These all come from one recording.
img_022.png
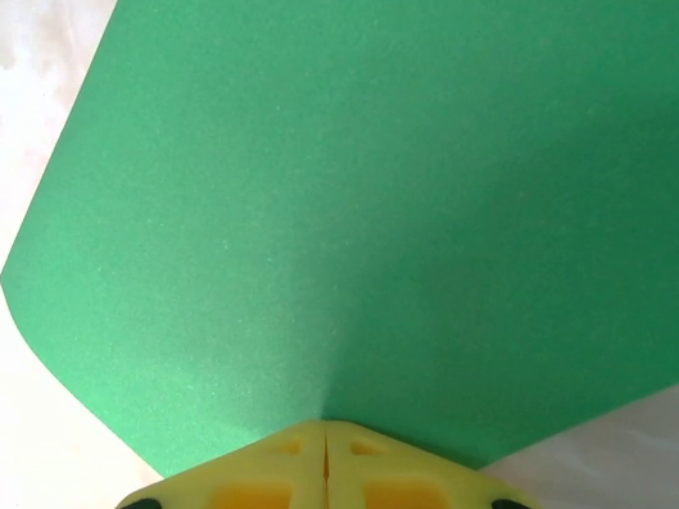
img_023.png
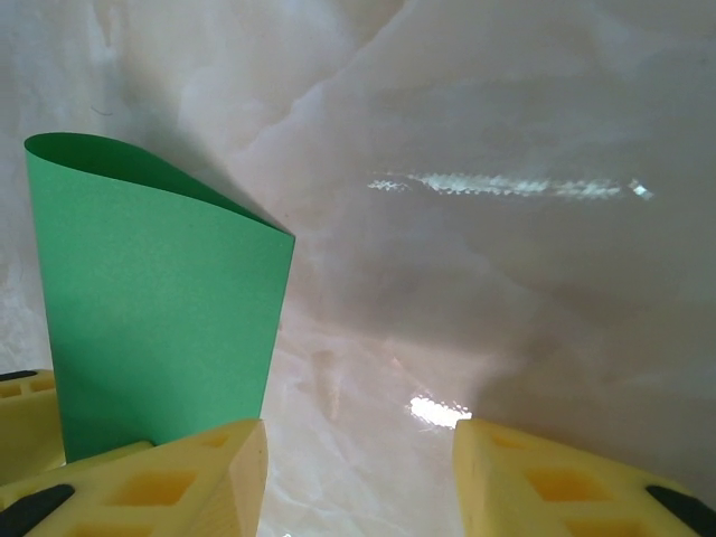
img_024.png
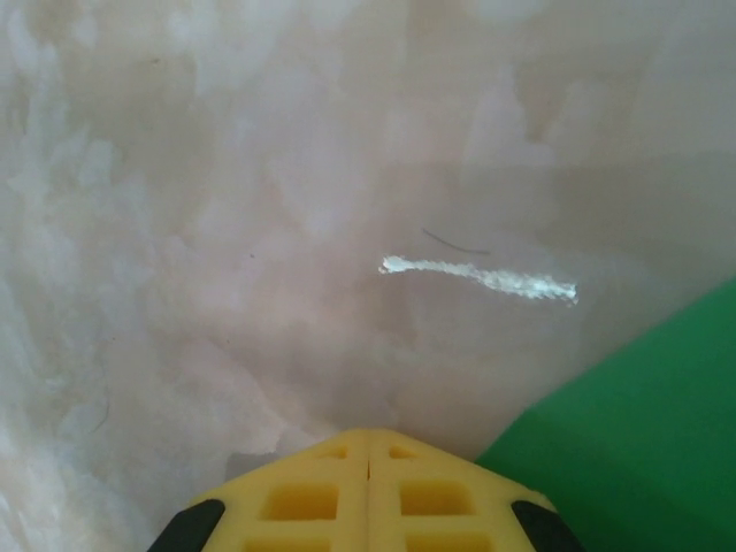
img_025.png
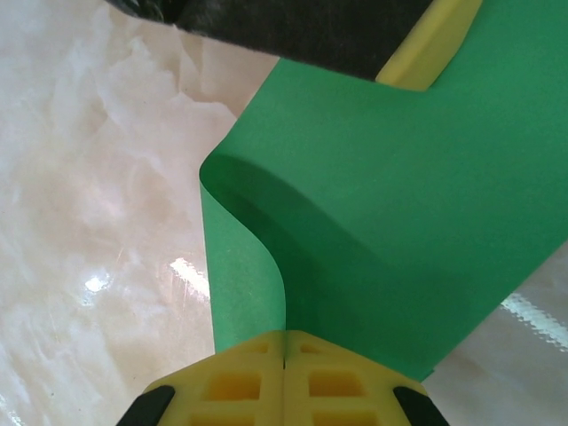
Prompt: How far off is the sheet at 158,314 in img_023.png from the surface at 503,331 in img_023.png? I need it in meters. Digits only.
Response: 0.101

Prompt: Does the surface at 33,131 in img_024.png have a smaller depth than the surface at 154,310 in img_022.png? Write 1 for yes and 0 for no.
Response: 0

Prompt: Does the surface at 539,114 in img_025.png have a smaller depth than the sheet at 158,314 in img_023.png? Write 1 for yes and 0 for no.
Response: 1

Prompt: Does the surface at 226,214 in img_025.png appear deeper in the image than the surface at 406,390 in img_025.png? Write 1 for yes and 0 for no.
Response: 1

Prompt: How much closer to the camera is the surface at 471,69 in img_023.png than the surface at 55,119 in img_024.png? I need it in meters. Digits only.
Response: 0.075

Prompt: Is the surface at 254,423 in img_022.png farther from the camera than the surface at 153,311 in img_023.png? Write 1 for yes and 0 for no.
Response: 0

